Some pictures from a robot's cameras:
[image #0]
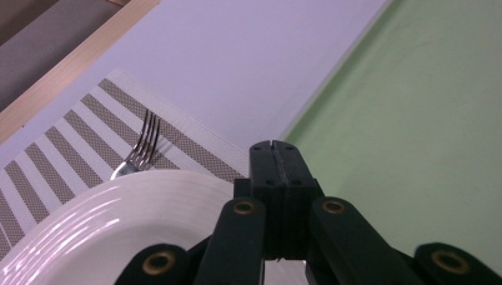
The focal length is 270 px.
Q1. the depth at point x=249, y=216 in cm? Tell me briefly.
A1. Point x=249, y=216 has a depth from the camera of 6.3 centimetres.

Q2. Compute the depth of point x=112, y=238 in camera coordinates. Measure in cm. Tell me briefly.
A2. Point x=112, y=238 is at a depth of 16.3 centimetres.

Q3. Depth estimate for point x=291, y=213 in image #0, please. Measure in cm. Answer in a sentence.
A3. Point x=291, y=213 in image #0 lies at roughly 7.4 centimetres from the camera.

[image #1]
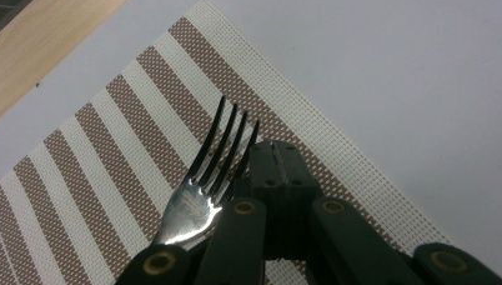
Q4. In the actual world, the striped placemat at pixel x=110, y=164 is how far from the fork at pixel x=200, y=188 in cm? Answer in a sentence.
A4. The straight-line distance between the striped placemat at pixel x=110, y=164 and the fork at pixel x=200, y=188 is 5.0 centimetres.

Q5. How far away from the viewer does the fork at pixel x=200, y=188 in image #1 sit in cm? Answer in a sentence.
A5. The camera is separated from the fork at pixel x=200, y=188 in image #1 by 11.8 centimetres.

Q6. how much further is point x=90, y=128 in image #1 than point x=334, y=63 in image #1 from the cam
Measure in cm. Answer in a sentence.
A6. Behind point x=334, y=63 in image #1, at a greater camera distance, sits point x=90, y=128 in image #1, by 2.3 centimetres.

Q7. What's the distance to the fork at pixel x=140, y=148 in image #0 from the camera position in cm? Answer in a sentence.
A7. The distance between the lens and the fork at pixel x=140, y=148 in image #0 is 22.1 centimetres.

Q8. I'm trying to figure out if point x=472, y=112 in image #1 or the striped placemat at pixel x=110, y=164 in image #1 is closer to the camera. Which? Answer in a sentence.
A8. From the camera's viewpoint, the closer of point x=472, y=112 in image #1 and the striped placemat at pixel x=110, y=164 in image #1 is point x=472, y=112 in image #1.

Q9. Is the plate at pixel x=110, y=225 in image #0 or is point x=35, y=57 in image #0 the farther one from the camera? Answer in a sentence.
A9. Seen from the camera, of the plate at pixel x=110, y=225 in image #0 and point x=35, y=57 in image #0 the further one is point x=35, y=57 in image #0.

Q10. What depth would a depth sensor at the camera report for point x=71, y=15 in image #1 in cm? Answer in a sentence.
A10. The camera sees point x=71, y=15 in image #1 at a depth of 19.5 centimetres.

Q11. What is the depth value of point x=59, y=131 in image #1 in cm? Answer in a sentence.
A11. Point x=59, y=131 in image #1 lies at roughly 14.6 centimetres from the camera.

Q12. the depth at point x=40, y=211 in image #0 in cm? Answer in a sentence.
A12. Point x=40, y=211 in image #0 lies at roughly 21.3 centimetres from the camera.

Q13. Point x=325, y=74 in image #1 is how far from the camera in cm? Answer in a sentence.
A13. The z-distance from the camera to point x=325, y=74 in image #1 is 11.9 centimetres.

